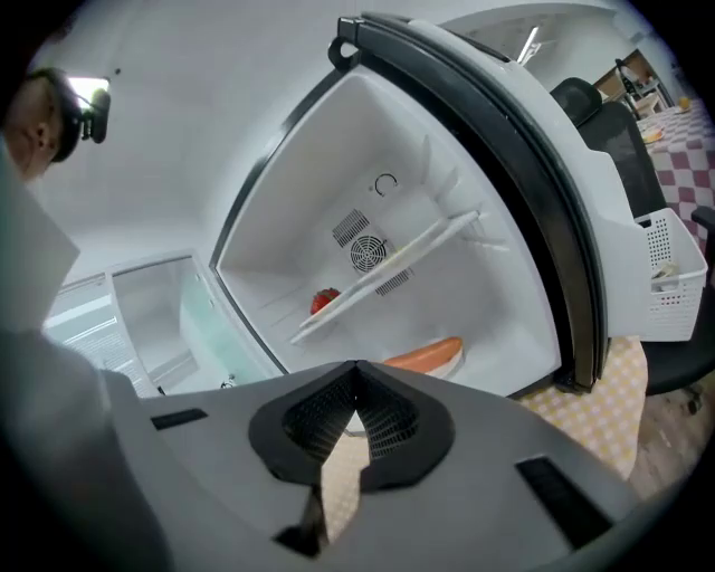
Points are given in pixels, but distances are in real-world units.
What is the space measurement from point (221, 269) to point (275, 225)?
4.91 inches

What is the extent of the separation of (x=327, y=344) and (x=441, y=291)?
10.94 inches

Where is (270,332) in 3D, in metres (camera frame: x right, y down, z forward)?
(-0.163, 0.093, 0.287)

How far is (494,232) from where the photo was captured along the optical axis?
0.139m

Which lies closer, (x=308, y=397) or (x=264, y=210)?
(x=308, y=397)

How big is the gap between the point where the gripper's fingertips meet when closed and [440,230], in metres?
0.153

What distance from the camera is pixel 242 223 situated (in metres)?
0.202

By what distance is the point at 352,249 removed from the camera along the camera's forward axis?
36.6 cm

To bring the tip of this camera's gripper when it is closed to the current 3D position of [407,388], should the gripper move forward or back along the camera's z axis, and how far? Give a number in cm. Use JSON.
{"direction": "back", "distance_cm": 3.8}

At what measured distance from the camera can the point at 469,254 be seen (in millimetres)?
288

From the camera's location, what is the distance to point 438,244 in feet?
0.545

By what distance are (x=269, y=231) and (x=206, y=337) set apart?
2.510m

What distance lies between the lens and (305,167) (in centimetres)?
19.0

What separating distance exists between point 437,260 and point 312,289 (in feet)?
0.996

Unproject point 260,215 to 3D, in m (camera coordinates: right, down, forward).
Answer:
(-0.141, -0.098, 0.214)

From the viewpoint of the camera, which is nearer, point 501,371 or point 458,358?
point 501,371

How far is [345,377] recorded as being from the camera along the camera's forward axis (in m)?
0.089

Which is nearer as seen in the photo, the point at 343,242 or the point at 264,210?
the point at 264,210

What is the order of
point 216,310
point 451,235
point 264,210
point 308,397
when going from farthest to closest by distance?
point 216,310 > point 264,210 > point 451,235 > point 308,397

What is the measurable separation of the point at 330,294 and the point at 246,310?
15.9 centimetres

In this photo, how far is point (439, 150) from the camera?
0.402 ft

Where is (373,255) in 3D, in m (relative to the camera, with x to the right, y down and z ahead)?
(0.032, -0.058, 0.353)

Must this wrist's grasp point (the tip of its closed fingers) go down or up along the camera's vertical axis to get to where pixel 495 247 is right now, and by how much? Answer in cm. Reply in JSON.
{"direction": "up", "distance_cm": 9.2}

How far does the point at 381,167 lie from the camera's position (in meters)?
0.282

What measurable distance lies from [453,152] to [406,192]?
191 mm

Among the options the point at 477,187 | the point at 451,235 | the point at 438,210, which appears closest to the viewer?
the point at 477,187

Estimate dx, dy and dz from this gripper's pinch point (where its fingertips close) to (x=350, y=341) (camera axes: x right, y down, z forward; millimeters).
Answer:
(-14, 101, 322)
